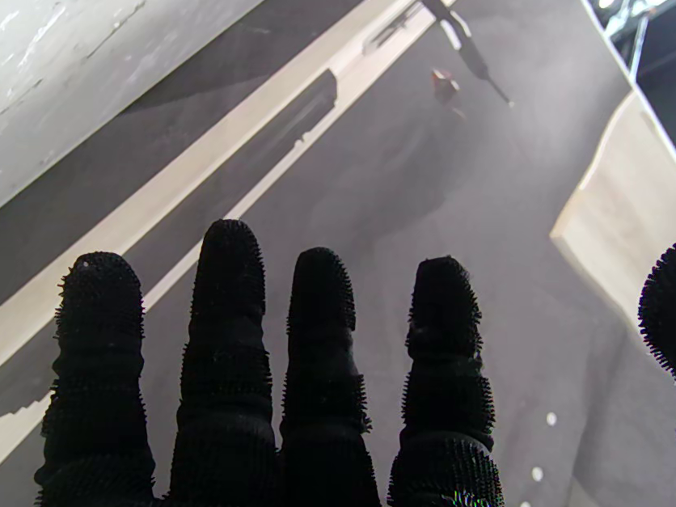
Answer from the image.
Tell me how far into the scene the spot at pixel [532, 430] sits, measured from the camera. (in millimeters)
722

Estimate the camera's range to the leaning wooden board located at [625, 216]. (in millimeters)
949

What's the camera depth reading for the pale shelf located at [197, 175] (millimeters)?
525

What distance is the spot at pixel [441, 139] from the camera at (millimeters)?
735

